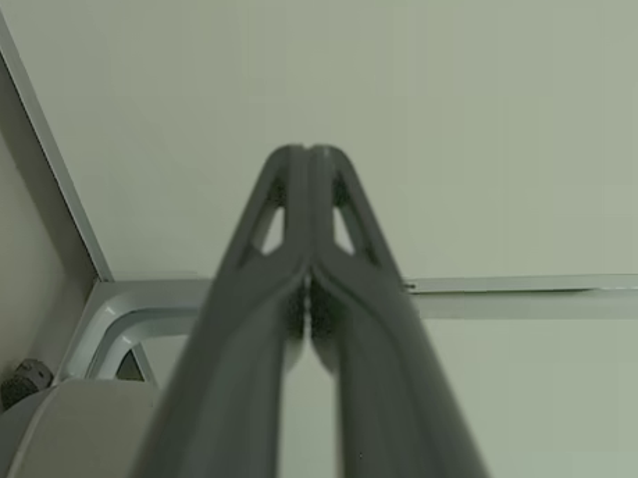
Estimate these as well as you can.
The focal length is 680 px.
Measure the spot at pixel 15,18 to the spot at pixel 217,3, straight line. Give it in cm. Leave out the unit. 23.5
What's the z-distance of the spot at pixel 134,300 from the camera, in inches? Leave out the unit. 39.1
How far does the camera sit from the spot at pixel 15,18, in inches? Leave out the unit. 28.7
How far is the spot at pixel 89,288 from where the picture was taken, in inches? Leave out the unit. 41.6
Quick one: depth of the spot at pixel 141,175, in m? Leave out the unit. 0.858
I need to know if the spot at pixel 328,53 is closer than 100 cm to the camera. yes
